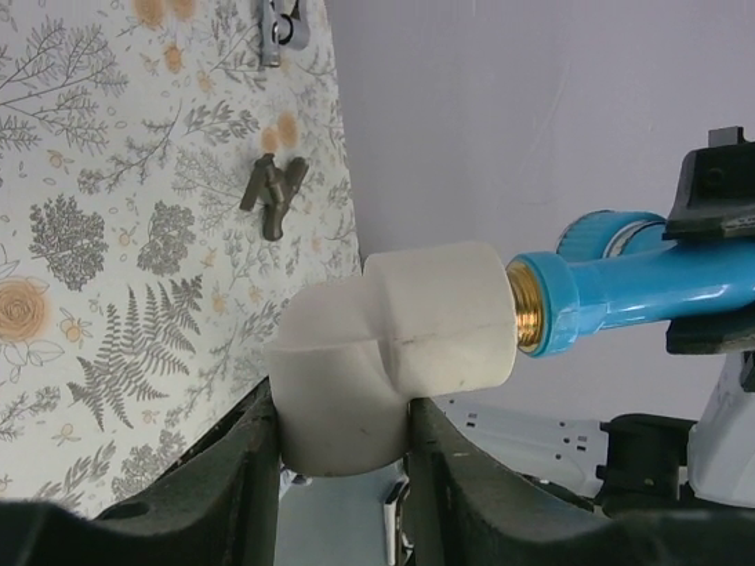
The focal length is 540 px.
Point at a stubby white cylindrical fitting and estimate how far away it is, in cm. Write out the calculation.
Pixel: (416, 327)
Edge pixels: (271, 380), (515, 339)
Size in the image = √((515 - 271)² + (380 - 339)²) = 247 px
Actual size ≈ 5.7 cm
Distance from the camera = focal length × actual size / size in the image = 540 × 5.7 / 247 = 12.5 cm
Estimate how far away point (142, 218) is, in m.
0.418
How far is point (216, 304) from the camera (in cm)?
50.6
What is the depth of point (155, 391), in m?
0.444
